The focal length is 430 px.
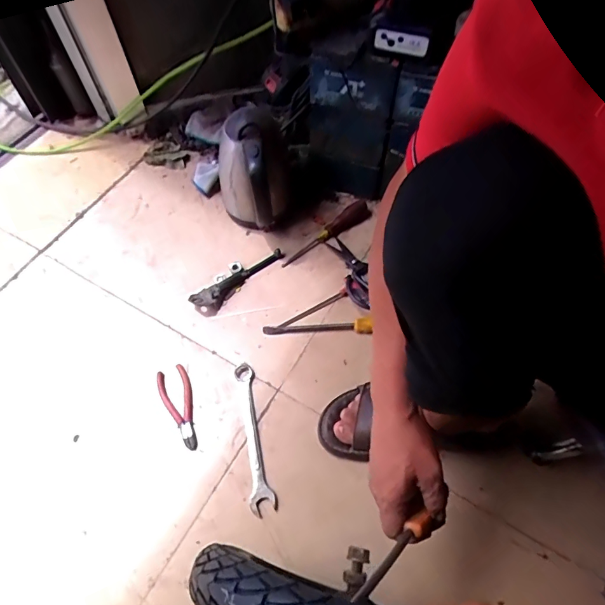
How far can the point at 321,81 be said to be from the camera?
0.772 m

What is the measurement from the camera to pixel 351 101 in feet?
2.645

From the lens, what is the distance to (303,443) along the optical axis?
0.713 metres

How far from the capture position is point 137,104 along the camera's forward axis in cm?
105.6

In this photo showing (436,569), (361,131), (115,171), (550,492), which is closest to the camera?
(436,569)

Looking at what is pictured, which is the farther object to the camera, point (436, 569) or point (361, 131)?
point (361, 131)

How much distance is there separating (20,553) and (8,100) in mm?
1191

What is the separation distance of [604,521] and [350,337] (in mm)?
479

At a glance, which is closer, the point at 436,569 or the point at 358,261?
the point at 436,569

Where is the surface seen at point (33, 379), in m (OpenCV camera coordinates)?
(-0.464, 0.132, 0.747)

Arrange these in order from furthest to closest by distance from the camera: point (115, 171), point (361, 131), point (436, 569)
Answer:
point (115, 171) > point (361, 131) > point (436, 569)

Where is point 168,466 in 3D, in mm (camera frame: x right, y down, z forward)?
(-215, 262, 690)

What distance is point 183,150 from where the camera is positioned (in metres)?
1.078

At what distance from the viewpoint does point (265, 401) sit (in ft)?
2.427

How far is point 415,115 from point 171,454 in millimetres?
730

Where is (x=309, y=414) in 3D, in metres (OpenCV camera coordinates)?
(0.011, 0.190, 0.736)

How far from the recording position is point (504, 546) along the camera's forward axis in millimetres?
650

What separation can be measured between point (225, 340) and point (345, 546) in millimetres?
387

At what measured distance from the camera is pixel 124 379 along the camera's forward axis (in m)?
0.758

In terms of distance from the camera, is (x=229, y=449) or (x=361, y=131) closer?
(x=229, y=449)

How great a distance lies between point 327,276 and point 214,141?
0.492 m

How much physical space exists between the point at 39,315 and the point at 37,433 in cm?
23.2

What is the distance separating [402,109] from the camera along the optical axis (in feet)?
2.583
